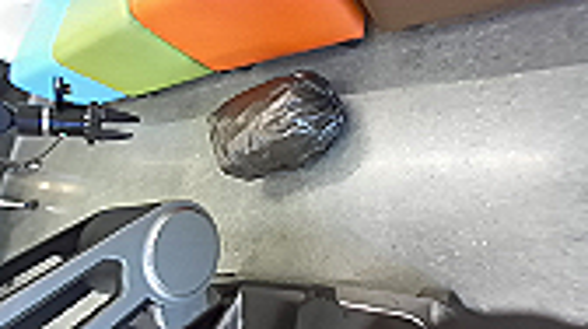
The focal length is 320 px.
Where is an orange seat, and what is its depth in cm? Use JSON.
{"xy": [232, 33], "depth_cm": 90.0}
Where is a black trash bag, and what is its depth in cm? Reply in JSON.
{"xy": [278, 124], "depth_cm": 76.0}
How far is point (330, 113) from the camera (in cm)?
78.4
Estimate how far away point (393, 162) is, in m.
0.80
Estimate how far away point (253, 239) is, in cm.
97.5
